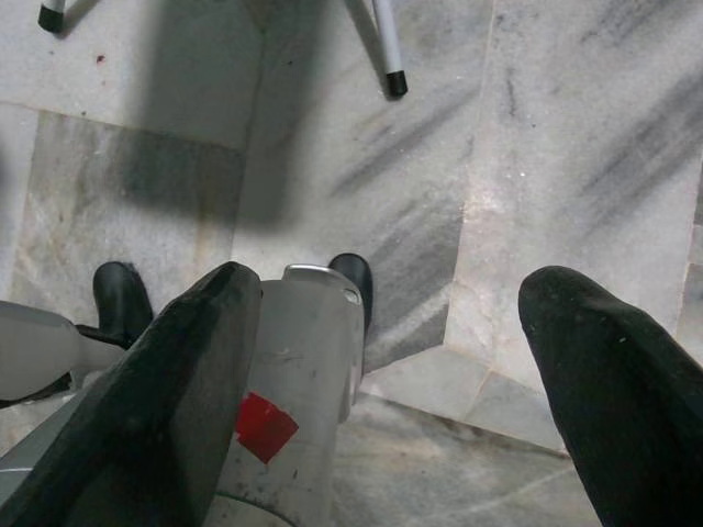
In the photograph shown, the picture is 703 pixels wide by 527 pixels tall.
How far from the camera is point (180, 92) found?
63.3 cm

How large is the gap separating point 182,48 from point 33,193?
0.30m

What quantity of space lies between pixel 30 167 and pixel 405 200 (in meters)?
0.55

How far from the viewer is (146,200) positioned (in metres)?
0.64

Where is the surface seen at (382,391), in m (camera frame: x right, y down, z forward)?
(0.046, 0.196, 0.645)

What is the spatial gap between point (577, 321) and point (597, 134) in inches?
25.98

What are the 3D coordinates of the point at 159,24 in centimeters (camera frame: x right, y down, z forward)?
(-27.2, -33.0, 62.8)

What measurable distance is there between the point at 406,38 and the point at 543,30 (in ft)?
0.63

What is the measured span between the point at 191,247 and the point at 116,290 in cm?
11.4

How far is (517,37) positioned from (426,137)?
0.620 ft

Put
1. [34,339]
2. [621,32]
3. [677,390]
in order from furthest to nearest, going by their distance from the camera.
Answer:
[621,32], [34,339], [677,390]

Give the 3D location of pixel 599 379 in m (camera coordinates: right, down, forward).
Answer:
(0.040, 0.020, 0.070)

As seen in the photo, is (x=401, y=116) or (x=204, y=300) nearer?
(x=204, y=300)

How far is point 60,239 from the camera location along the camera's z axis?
0.65m

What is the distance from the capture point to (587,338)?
0.241 ft

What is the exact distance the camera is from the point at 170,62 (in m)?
0.63

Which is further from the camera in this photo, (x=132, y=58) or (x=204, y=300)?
(x=132, y=58)

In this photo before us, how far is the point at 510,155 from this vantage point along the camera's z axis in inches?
24.79

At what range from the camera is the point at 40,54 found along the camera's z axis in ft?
2.08

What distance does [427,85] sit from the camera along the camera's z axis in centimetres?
62.5

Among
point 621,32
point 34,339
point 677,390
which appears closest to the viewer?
point 677,390

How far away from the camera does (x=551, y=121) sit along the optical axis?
0.63 metres

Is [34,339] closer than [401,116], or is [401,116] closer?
[34,339]
